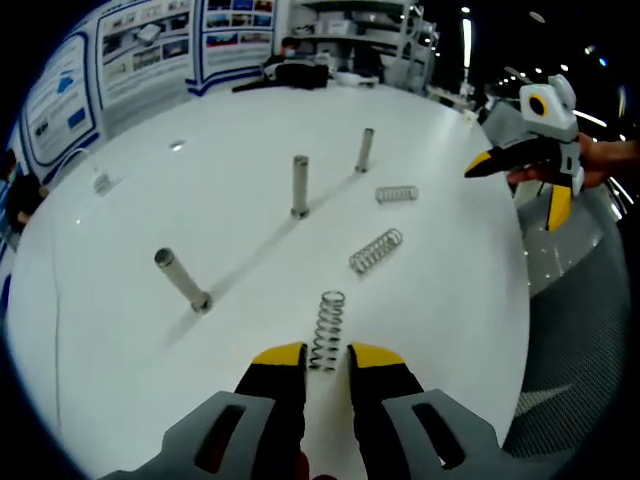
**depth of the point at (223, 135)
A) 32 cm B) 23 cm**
A)

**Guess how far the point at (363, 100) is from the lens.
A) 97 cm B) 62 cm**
B)

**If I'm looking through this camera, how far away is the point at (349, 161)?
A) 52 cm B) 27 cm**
B)

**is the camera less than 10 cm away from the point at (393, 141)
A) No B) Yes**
A)

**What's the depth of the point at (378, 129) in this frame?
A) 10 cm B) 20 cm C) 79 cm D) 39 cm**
D)

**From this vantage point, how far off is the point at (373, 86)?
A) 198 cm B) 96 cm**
B)

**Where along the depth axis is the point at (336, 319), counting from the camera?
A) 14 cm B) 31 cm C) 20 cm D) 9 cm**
A)

